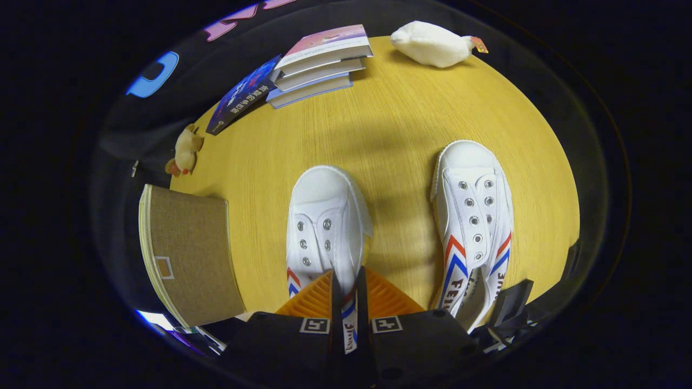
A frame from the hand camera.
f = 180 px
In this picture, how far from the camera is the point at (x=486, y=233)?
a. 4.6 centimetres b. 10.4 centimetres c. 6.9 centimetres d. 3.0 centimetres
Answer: b
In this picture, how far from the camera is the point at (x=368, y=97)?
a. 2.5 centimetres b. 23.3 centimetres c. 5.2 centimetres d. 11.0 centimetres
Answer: b
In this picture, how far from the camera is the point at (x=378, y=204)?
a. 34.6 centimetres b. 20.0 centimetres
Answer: b
